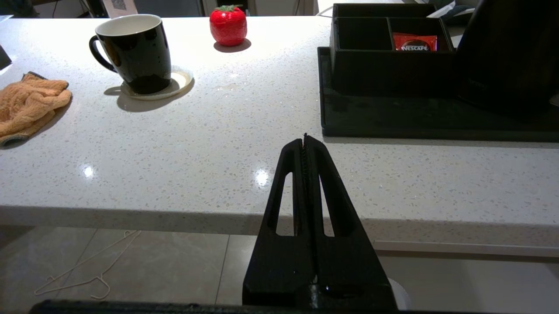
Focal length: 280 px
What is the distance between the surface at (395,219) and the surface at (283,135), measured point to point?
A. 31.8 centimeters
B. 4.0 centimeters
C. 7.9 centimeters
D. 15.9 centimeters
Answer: D
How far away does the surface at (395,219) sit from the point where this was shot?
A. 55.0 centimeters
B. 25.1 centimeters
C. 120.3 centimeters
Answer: B
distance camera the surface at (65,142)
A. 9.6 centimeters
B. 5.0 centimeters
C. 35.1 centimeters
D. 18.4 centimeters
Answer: C
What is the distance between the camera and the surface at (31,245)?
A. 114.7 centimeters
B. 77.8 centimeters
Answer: A
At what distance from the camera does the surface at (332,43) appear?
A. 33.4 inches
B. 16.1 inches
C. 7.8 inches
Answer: B
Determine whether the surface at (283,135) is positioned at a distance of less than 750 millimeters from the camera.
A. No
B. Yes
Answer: B
